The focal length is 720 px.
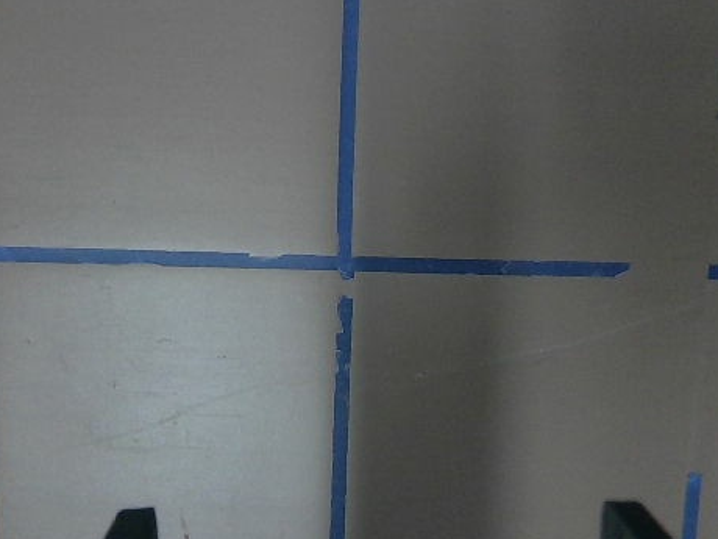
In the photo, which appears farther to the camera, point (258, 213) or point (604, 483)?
point (604, 483)

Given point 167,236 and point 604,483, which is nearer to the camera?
point 167,236

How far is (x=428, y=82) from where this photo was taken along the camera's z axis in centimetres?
46.3

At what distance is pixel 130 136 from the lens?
0.458 meters

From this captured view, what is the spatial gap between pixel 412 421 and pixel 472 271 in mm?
108

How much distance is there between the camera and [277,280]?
47.5cm

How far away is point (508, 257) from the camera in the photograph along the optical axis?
48.0 cm

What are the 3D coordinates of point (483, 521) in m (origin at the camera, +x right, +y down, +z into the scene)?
(0.085, 0.172, 0.503)

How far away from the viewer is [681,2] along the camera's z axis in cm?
46.5

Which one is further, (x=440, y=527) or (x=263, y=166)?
(x=440, y=527)

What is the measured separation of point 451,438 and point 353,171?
7.52 inches

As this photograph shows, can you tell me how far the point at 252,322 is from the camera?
0.478 m

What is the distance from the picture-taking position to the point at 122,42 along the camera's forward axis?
0.451 m

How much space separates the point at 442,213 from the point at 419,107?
70 mm

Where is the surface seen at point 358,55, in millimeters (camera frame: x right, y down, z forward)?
(-1, -136, 459)

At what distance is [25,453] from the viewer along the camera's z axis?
18.96 inches

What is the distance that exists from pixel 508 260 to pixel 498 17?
0.506 feet

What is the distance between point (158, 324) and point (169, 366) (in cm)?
2.9

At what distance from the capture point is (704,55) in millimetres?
470

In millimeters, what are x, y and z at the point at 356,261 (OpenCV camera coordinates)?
(-2, -5, 476)

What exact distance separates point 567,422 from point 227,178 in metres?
0.279
